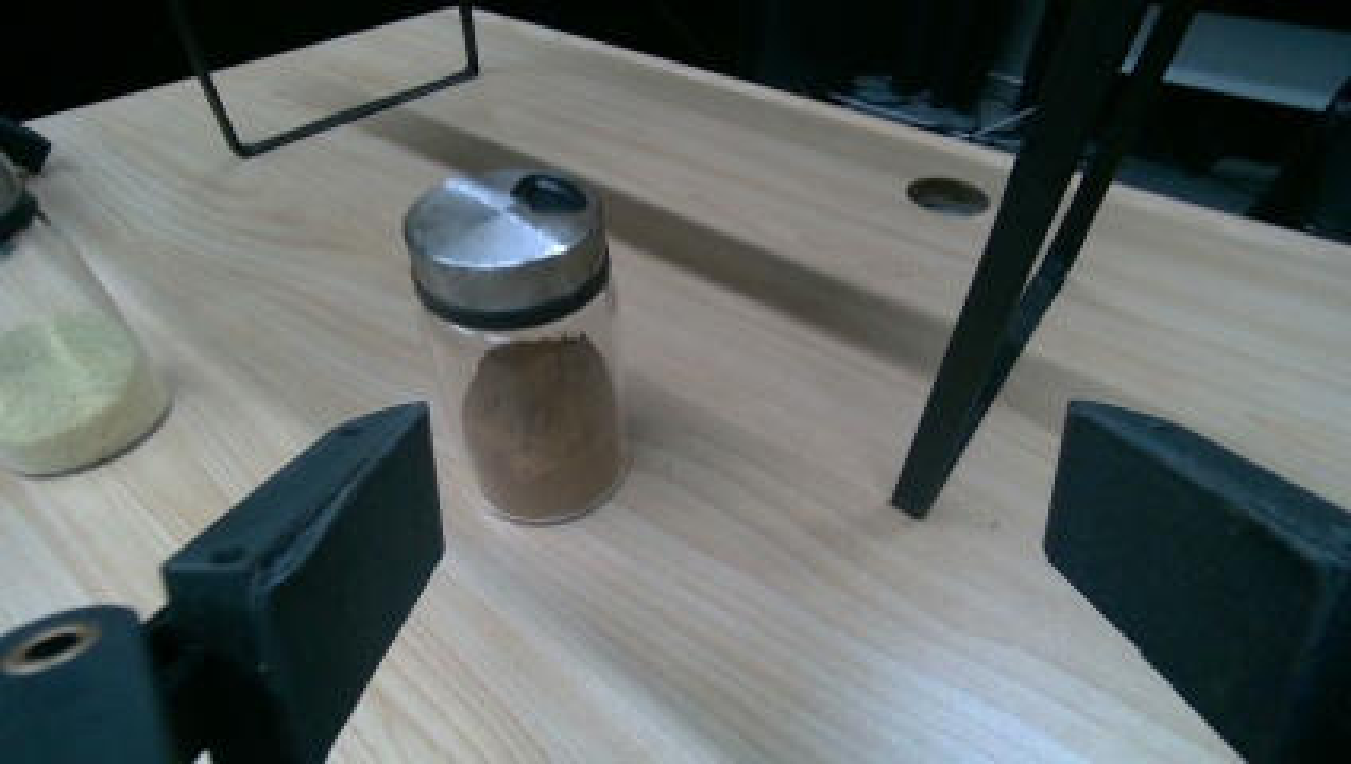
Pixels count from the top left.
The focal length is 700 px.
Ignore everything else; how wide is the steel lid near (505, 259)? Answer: 5 cm
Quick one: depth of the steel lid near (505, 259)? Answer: 17 cm
